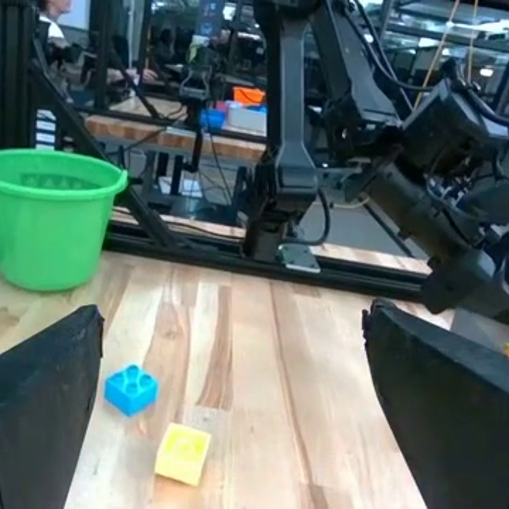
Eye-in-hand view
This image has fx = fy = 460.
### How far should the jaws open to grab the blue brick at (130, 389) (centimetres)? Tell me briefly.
To grasp the blue brick at (130, 389), the gripper must open about 3.6 cm.

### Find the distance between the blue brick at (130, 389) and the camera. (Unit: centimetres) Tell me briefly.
The blue brick at (130, 389) sits 37.5 cm from the camera.

